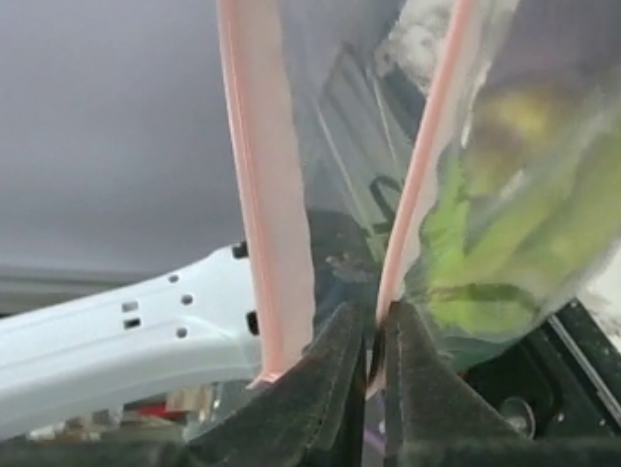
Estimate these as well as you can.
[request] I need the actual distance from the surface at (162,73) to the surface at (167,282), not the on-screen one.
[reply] Approximately 28 cm
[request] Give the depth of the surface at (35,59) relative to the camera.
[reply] Approximately 58 cm
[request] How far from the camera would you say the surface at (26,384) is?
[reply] Approximately 37 cm
